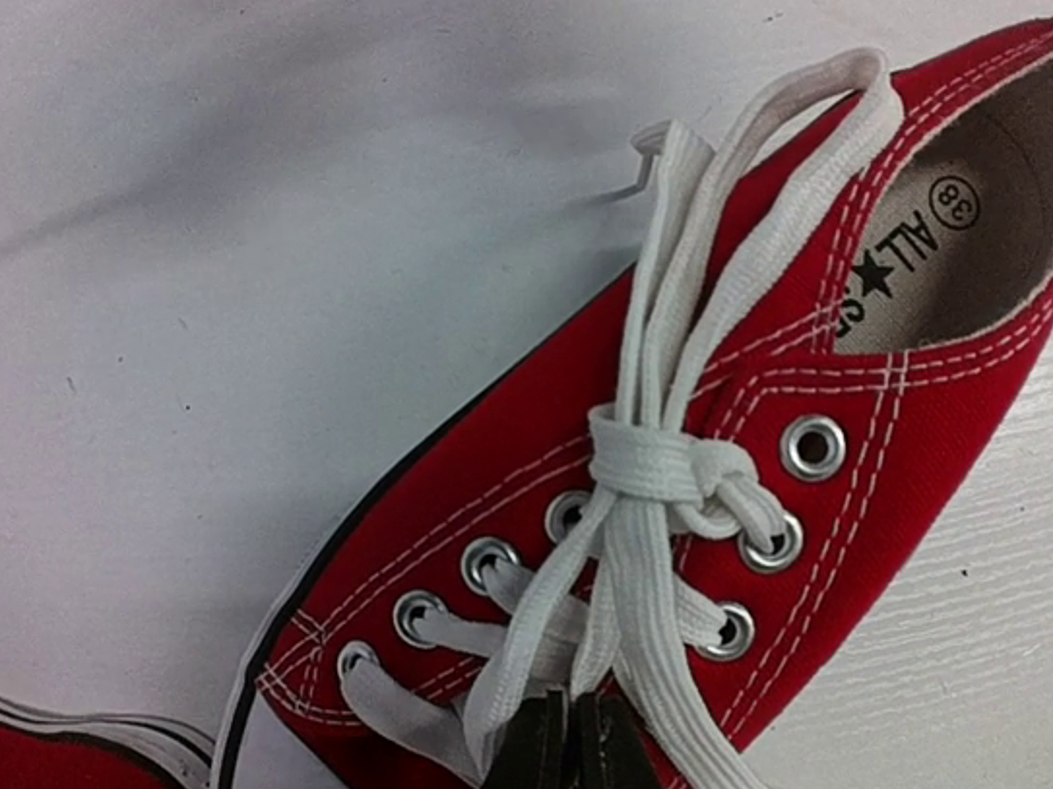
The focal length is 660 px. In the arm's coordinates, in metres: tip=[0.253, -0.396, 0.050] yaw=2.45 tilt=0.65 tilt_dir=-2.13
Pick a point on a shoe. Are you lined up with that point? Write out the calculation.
Shoe: pixel (697, 483)
Spot straight below the gripper: (580, 717)
Offset right in the image ≈ 0.018 m
Offset up in the image ≈ 0.037 m
Image right, in the arm's axes = (cos(yaw), sin(yaw)) = (cos(2.45), sin(2.45)) = (-0.770, 0.638)
Image up, in the arm's axes = (-sin(yaw), cos(yaw)) = (-0.638, -0.770)
Move = offset right * image right + offset up * image up = 0.018 * (-0.770, 0.638) + 0.037 * (-0.638, -0.770) = (-0.037, -0.017) m
Target = tip + move = (0.253, -0.396) + (-0.037, -0.017) = (0.216, -0.413) m
Distance to move = sqrt((-0.037)^2 + (-0.017)^2) = 0.041 m
Lined up (within 0.02 m)? 0.041 >= 0.02, so no
